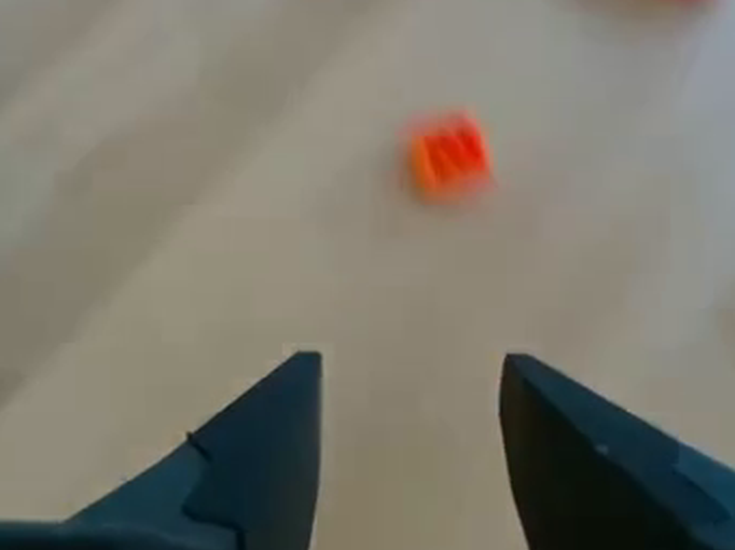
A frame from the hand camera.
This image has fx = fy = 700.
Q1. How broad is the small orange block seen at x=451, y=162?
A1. 4.0 cm

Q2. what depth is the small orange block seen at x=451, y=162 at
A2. 35.1 cm

